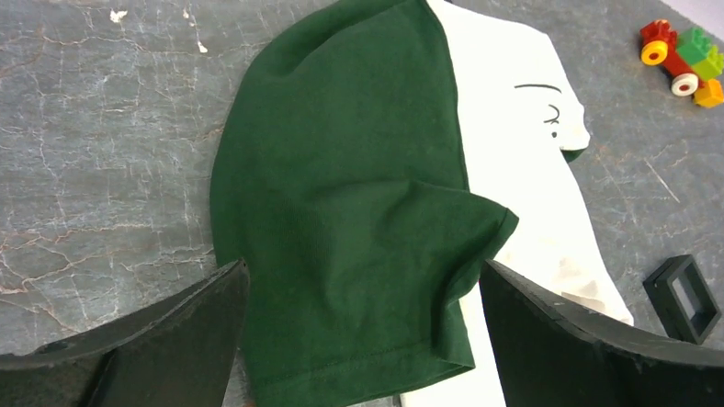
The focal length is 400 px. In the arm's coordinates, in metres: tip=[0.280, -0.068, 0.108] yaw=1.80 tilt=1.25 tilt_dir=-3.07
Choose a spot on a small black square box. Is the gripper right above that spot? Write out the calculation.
Small black square box: at (675, 285)
Where the gripper would land: (301, 299)
Error right in the picture ≈ 0.398 m
Error up in the picture ≈ 0.038 m
Picture right, in the arm's axes = (cos(yaw), sin(yaw)) = (cos(1.80), sin(1.80)) = (-0.227, 0.974)
Picture up, in the arm's axes = (-sin(yaw), cos(yaw)) = (-0.974, -0.227)
Move = error right × picture right + error up × picture up = 0.398 × (-0.227, 0.974) + 0.038 × (-0.974, -0.227) = (-0.127, 0.379) m
New position = tip + move = (0.280, -0.068) + (-0.127, 0.379) = (0.153, 0.311) m
Distance to move = √((-0.127)² + 0.379²) = 0.400 m
Lined up (within 0.02 m)? 0.400 ≥ 0.02, so no
